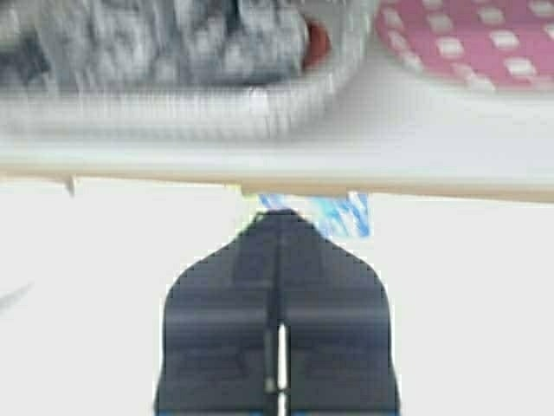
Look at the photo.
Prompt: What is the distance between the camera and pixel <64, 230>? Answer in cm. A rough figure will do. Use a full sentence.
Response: From the viewpoint of this photo, pixel <64, 230> is 72 cm away.

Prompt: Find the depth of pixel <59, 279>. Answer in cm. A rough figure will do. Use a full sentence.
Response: In camera coordinates, pixel <59, 279> has a depth of 66 cm.

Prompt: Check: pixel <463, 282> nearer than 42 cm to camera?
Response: No.

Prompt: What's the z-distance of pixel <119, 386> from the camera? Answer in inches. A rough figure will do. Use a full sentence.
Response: In camera coordinates, pixel <119, 386> has a depth of 22 in.

